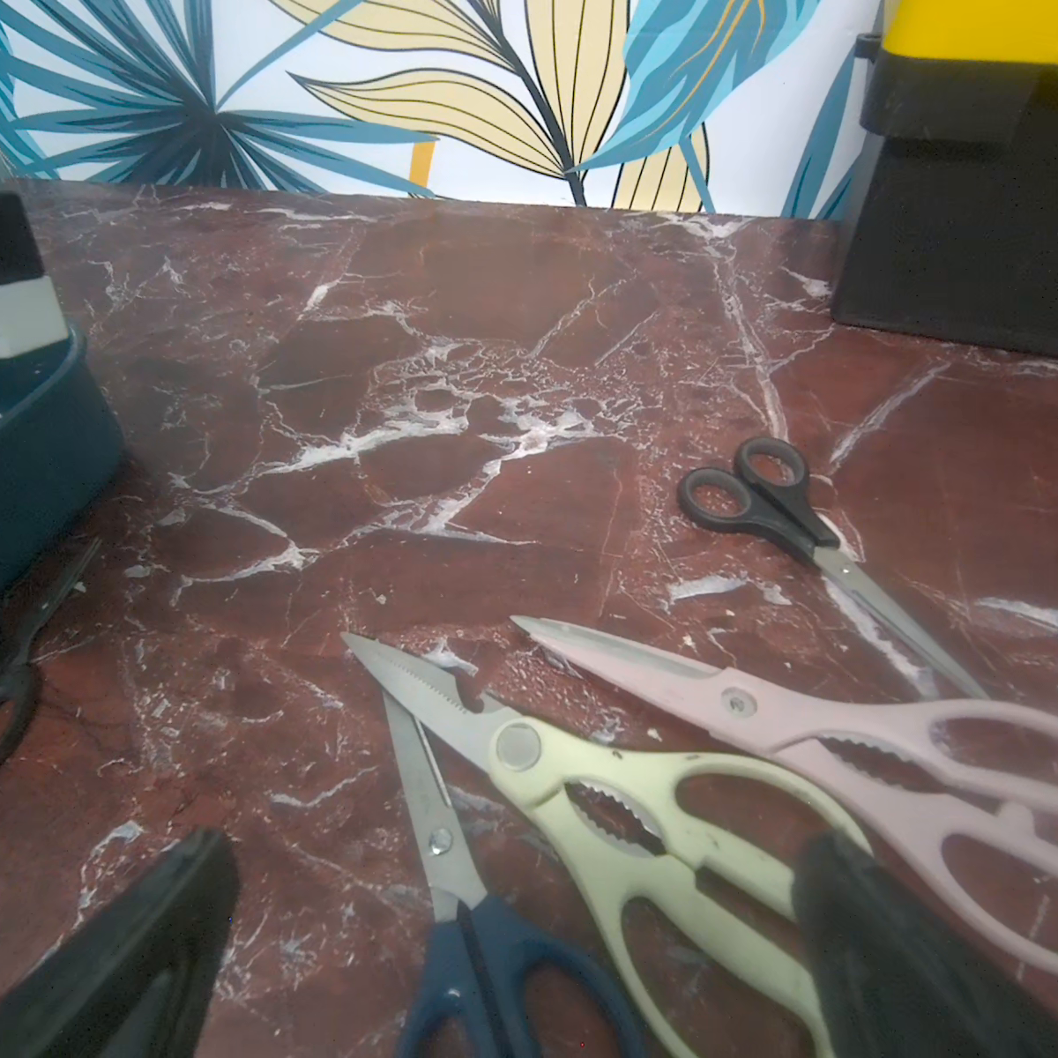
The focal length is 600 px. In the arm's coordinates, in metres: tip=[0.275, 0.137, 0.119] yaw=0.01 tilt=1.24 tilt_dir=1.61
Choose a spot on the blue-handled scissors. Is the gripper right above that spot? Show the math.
Blue-handled scissors: at (486, 949)
Going straight down, the gripper lands at: (536, 986)
Gap right in the picture ≈ -0.014 m
Gap up in the picture ≈ 0.006 m
Picture right, in the arm's axes = (cos(yaw), sin(yaw)) = (cos(0.01), sin(0.01)) = (1.000, 0.010)
Picture up, in the arm's axes = (-sin(yaw), cos(yaw)) = (-0.010, 1.000)
Move = gap right × picture right + gap up × picture up = -0.014 × (1.000, 0.010) + 0.006 × (-0.010, 1.000) = (-0.014, 0.006) m
Target = tip + move = (0.275, 0.137) + (-0.014, 0.006) = (0.261, 0.143) m
Distance to move = √((-0.014)² + 0.006²) = 0.015 m
Lined up (within 0.02 m)? 0.015 < 0.02, so yes
